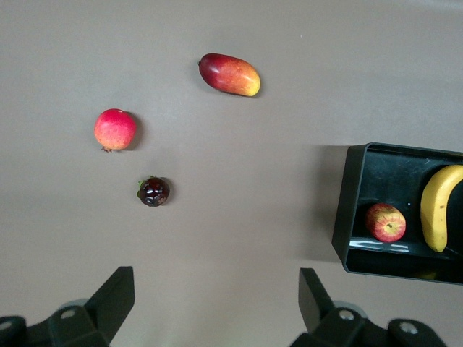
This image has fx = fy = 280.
Q: gripper has to go right for the dark fruit located at [153, 191]? Answer yes or no.
A: no
Q: Where's the pinkish-red fruit located at [114, 129] relative to the claw, left or right?
A: left
Q: Per the end effector's camera, does it need to go up or down to point at the pinkish-red fruit located at [114, 129]?
A: up
Q: What's the straight-line gap from fingertip to the mango-shaped fruit located at [227, 74]? A rough figure will do.
A: around 424 millimetres
Q: How far to go forward till I'm level with the dark fruit located at [153, 191]? A rough figure will do.
A: around 391 millimetres
